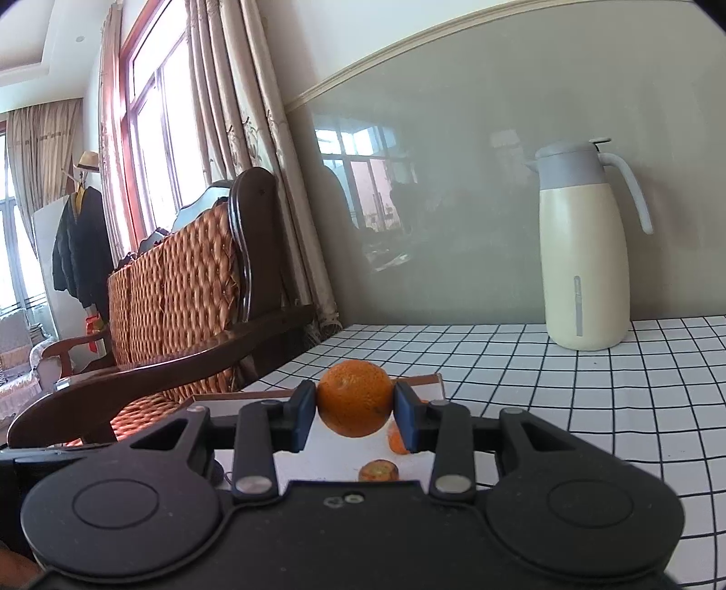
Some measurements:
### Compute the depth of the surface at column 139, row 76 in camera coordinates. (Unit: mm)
About 1403 mm.

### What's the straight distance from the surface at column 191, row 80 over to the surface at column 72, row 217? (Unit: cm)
171.7 cm or so.

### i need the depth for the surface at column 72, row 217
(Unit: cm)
I'd estimate 165.8 cm.

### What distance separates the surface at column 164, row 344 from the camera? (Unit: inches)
Depth: 38.0 in.

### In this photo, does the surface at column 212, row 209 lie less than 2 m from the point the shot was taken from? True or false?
True.

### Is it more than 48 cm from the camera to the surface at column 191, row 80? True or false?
True.

